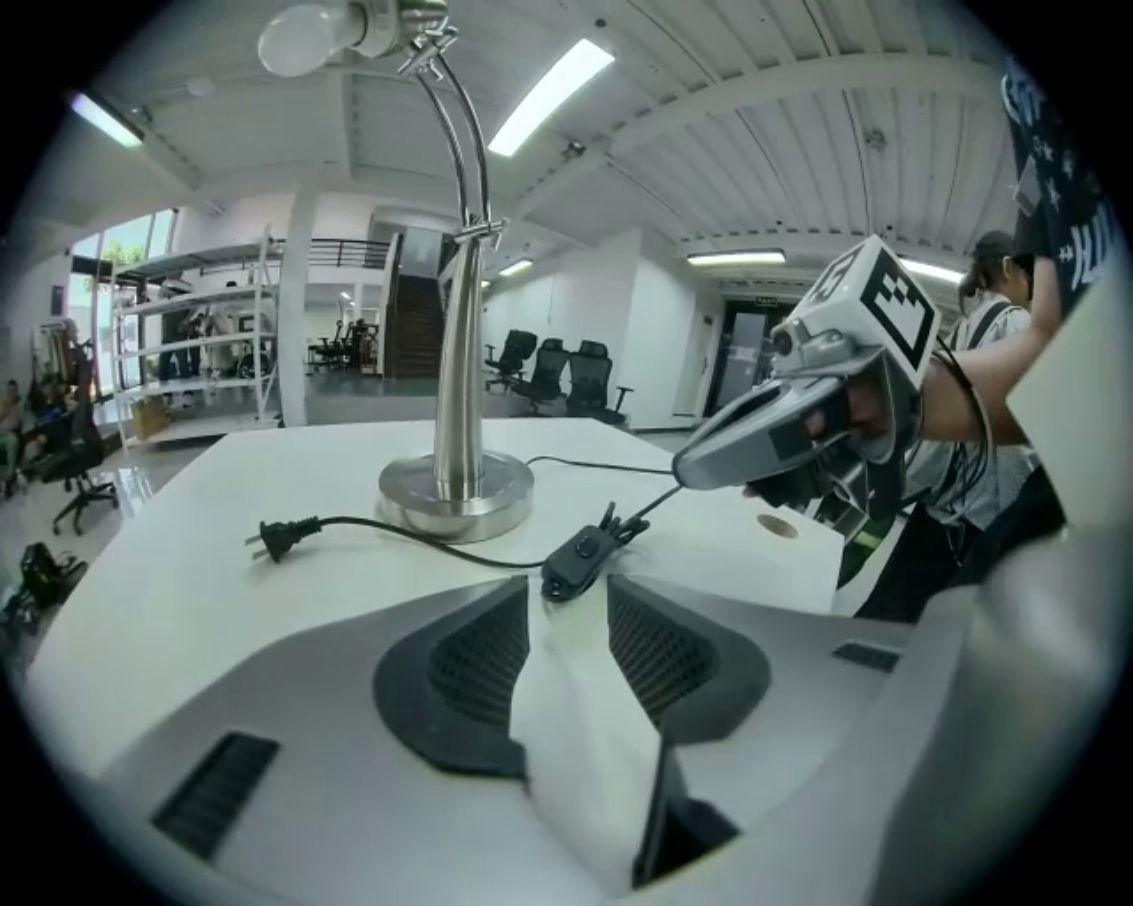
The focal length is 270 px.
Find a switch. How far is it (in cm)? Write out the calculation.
Position in the image: (576, 563)
Edges: (558, 547), (592, 581)
Size in pixels = sqrt((592 - 558)^2 + (581 - 547)^2) = 48 px
Physical size: about 2.8 cm
Depth = focal length * physical size / size in pixels = 270 * 2.8 / 48 = 15.8 cm
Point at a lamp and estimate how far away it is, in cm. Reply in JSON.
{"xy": [466, 353], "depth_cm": 20.8}
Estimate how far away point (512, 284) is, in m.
4.368
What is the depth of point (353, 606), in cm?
12.3
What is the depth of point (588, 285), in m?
3.333
